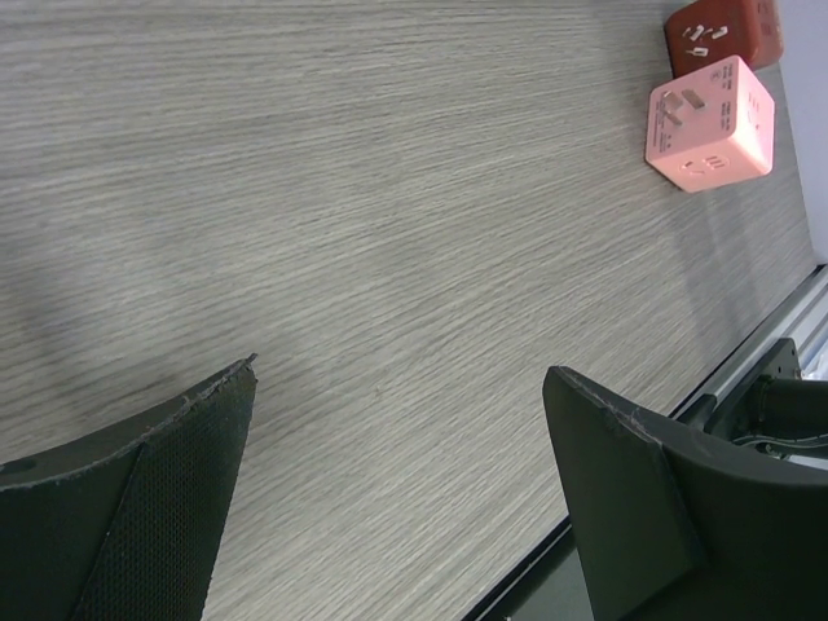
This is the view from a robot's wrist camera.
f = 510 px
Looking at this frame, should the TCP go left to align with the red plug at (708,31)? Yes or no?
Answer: no
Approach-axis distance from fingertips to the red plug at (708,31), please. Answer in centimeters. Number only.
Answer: 30.4
